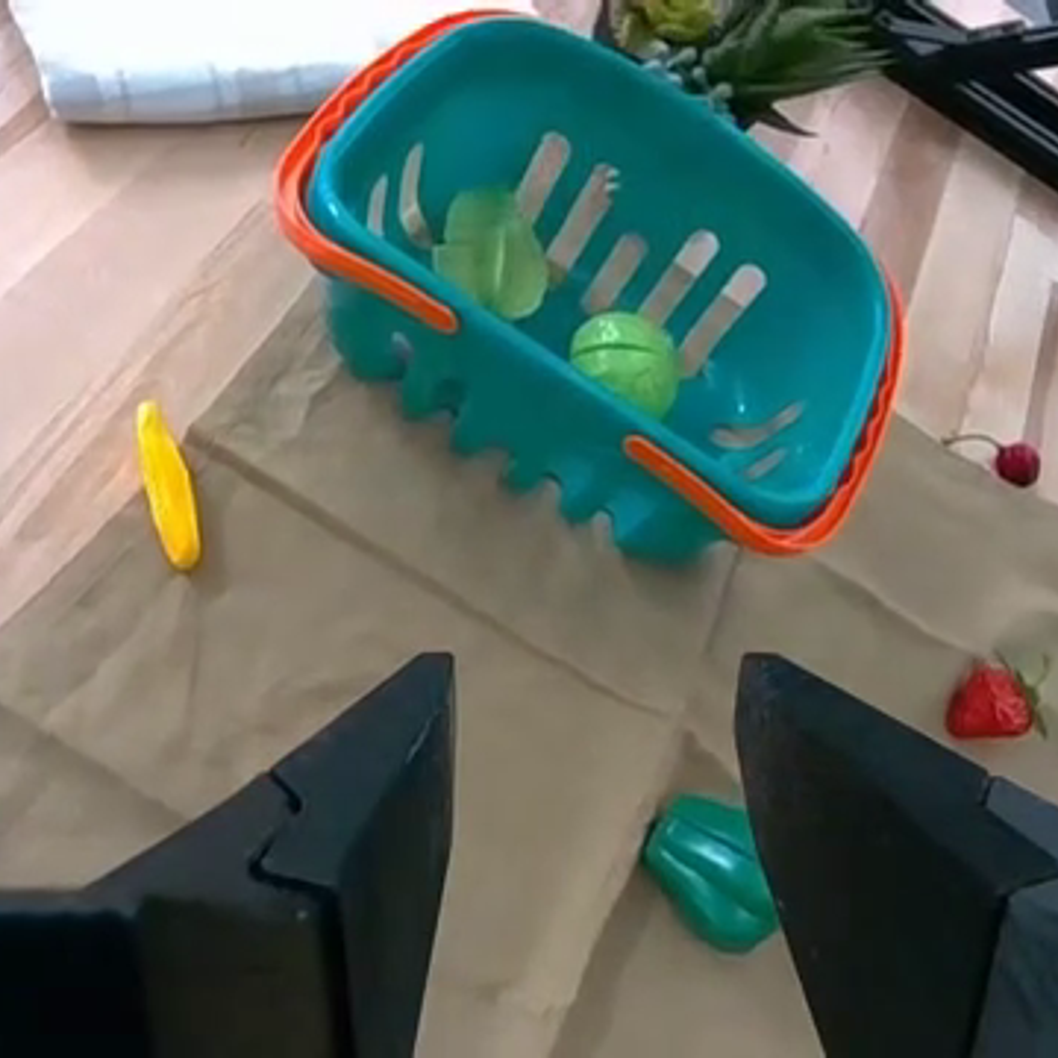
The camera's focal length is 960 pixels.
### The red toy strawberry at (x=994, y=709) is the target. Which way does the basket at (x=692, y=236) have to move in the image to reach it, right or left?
Right

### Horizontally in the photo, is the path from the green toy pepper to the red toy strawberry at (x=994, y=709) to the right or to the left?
Right

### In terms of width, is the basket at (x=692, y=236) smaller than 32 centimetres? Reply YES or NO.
YES

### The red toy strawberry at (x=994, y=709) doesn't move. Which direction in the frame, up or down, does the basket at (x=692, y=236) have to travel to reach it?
Down

